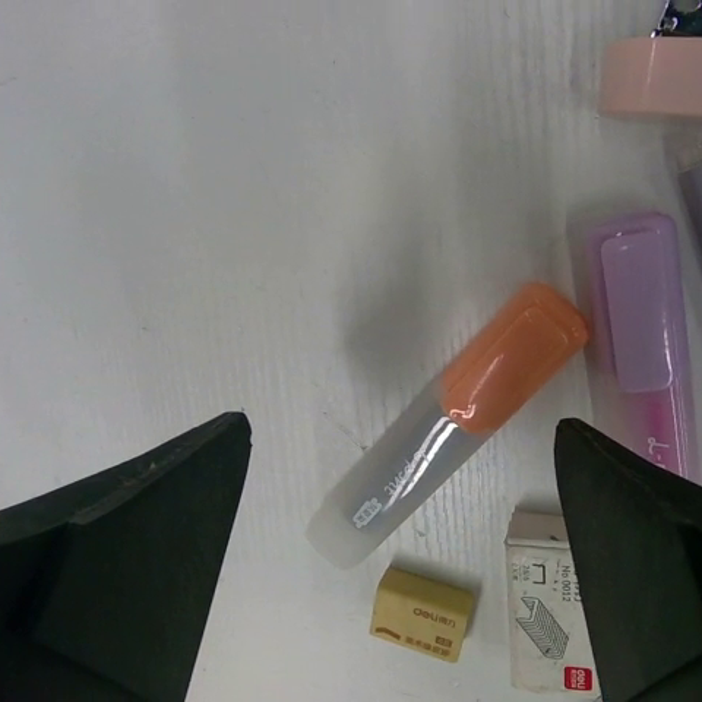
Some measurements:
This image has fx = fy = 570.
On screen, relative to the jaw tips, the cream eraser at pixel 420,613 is lower.
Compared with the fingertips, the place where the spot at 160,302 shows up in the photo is higher.
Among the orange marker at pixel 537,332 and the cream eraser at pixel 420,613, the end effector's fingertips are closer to the orange marker.
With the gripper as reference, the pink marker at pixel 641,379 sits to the right.
